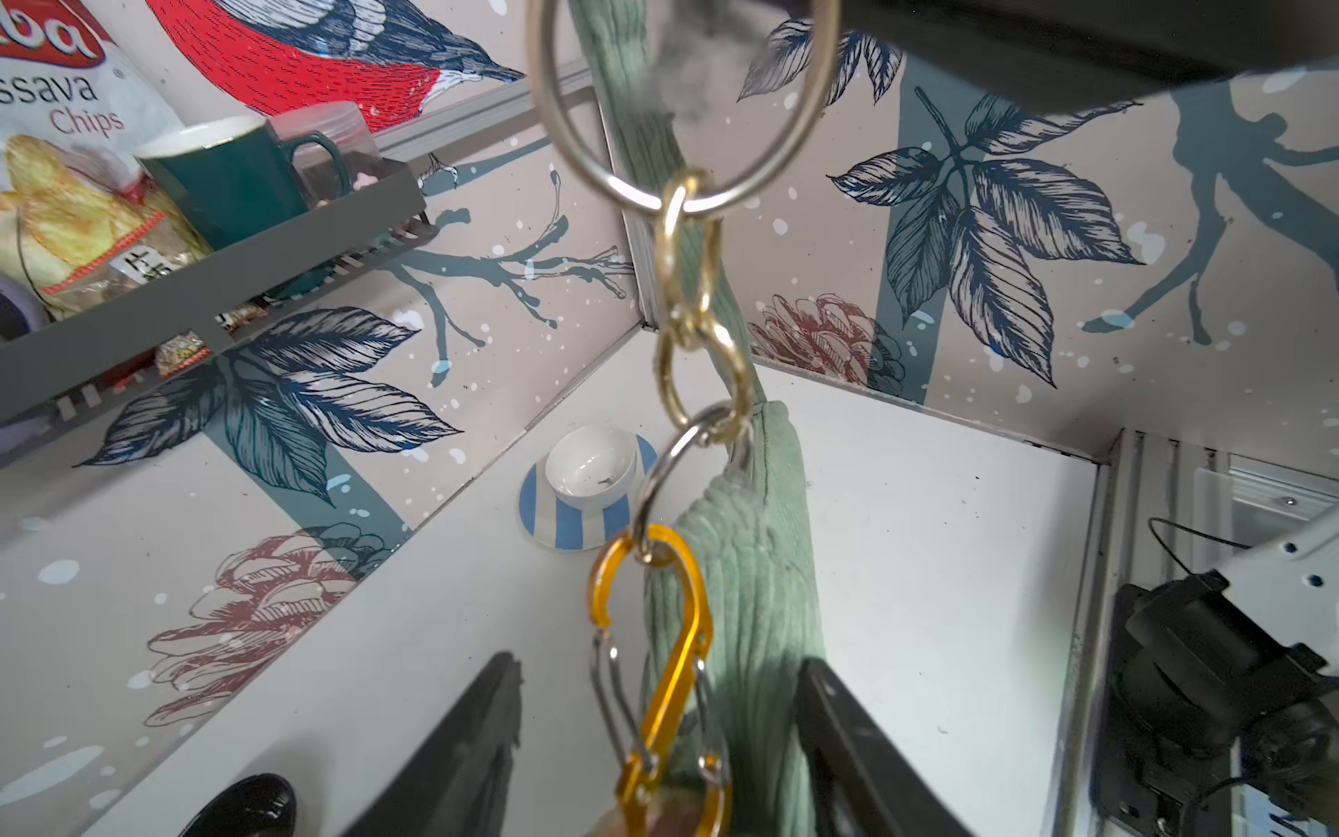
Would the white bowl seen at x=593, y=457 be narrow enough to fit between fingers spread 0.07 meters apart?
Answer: Nope.
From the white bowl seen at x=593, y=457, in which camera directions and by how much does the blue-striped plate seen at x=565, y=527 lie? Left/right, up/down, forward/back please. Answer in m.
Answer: Left 0.031 meters; down 0.082 meters; back 0.035 meters.
